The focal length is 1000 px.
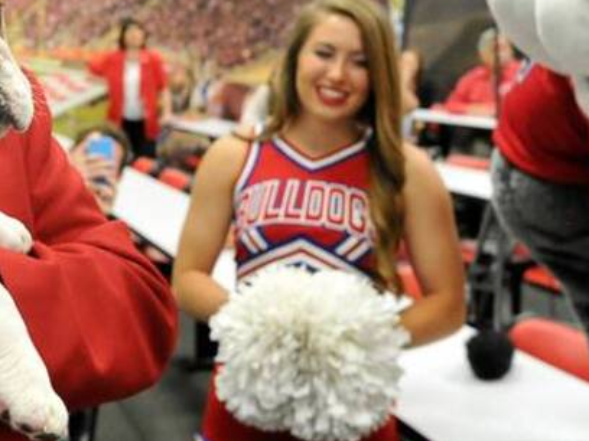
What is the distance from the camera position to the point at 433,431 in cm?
212

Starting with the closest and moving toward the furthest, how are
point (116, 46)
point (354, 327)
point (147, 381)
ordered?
1. point (147, 381)
2. point (354, 327)
3. point (116, 46)

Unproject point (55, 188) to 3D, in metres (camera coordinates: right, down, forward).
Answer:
(-0.32, -0.04, 1.31)

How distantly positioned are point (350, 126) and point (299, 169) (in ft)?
0.56

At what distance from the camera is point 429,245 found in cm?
246

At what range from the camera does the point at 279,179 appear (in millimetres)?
2491

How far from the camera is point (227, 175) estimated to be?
2.61 metres

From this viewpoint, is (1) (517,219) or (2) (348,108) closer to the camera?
(1) (517,219)

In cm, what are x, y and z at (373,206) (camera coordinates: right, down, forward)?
(18, -4, 245)

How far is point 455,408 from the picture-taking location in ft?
7.41

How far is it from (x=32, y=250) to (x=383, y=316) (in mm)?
1078

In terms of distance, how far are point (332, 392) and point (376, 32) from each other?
909 mm

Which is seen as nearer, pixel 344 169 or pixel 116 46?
pixel 344 169

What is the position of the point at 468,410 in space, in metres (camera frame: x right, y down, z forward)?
(0.36, 0.40, 2.25)

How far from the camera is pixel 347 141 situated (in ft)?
8.23

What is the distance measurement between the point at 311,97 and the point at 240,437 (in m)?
0.82

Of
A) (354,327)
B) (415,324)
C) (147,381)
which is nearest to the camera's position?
(147,381)

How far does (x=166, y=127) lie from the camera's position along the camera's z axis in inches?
413

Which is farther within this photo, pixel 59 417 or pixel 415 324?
pixel 415 324

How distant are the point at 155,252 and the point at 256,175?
199 centimetres

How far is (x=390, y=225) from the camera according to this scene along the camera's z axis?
2448 millimetres

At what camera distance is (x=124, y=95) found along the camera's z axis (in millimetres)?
10246

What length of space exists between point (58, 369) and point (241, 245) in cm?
146
